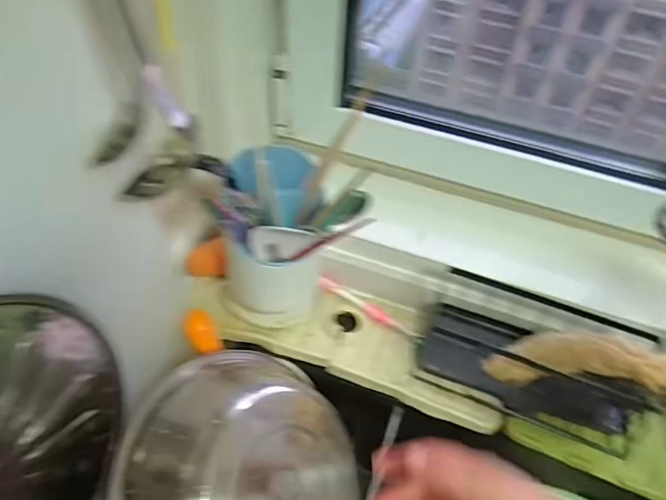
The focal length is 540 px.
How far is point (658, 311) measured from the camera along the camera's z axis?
0.673 meters

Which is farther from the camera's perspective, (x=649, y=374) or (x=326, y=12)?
(x=326, y=12)

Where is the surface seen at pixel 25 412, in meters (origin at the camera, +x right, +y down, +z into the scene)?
(-0.228, 0.121, 0.401)

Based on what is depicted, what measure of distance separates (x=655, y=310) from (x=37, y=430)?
0.679 metres

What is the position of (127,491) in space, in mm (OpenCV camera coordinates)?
(-170, 199, 448)

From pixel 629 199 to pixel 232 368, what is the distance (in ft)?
2.026

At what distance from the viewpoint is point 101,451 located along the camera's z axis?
49.2cm

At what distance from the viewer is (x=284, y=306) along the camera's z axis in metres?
0.642

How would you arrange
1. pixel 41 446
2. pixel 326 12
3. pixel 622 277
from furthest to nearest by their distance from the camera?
1. pixel 622 277
2. pixel 326 12
3. pixel 41 446

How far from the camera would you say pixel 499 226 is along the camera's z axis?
2.556ft

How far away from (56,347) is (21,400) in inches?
1.69

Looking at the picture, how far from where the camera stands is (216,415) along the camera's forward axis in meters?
0.479

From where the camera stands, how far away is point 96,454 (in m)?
0.486

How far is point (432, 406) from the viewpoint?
0.588 meters

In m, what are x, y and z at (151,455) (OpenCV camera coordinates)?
(-0.156, 0.176, 0.466)

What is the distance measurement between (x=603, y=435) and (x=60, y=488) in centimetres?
52.8

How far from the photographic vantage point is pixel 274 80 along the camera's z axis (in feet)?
2.310

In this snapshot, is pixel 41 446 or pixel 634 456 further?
pixel 634 456

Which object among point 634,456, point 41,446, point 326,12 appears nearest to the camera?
point 41,446

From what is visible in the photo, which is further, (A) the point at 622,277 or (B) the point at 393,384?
(A) the point at 622,277

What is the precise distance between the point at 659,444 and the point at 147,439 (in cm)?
51.5

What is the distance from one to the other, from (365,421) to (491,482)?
12.13 inches

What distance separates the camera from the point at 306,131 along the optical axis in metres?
0.765
